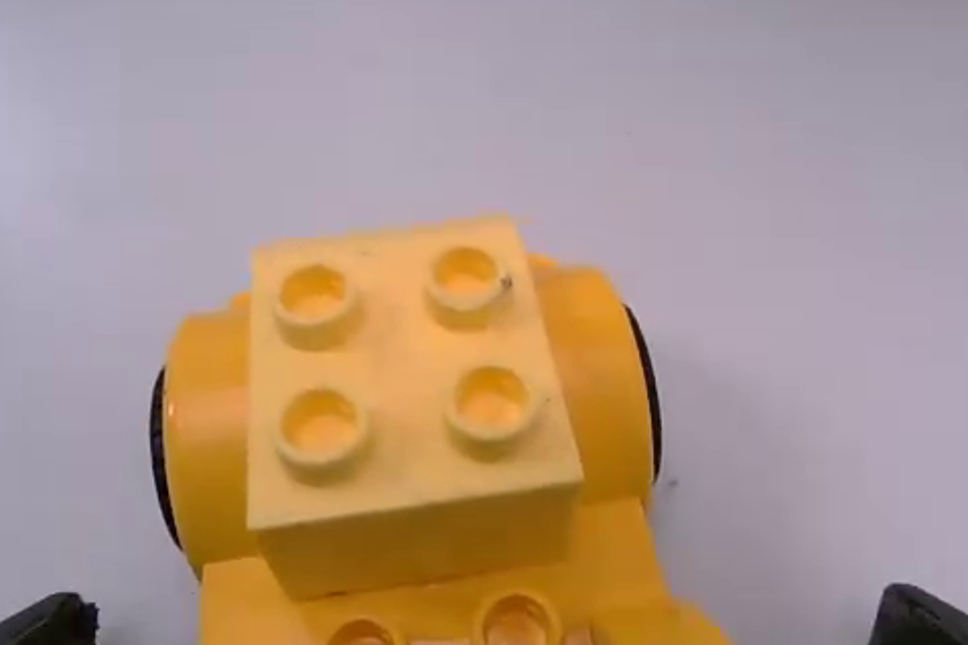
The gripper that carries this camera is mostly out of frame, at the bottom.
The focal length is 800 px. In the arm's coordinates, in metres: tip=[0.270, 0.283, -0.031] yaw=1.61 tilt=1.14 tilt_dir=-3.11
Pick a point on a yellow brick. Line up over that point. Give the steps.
Yellow brick: pixel (410, 445)
Where the gripper would land: (485, 635)
Gap right in the image ≈ -0.007 m
Gap up in the image ≈ 0.009 m
Image right, in the arm's axes = (cos(yaw), sin(yaw)) = (cos(1.61), sin(1.61)) = (-0.039, 0.999)
Image up, in the arm's axes = (-sin(yaw), cos(yaw)) = (-0.999, -0.039)
Move = gap right × image right + gap up × image up = -0.007 × (-0.039, 0.999) + 0.009 × (-0.999, -0.039) = (-0.009, -0.007) m
New position = tip + move = (0.270, 0.283) + (-0.009, -0.007) = (0.261, 0.276) m
Length of the move = √((-0.009)² + (-0.007)²) = 0.011 m
Lined up before the move (within 0.02 m)? 0.011 < 0.02, so yes
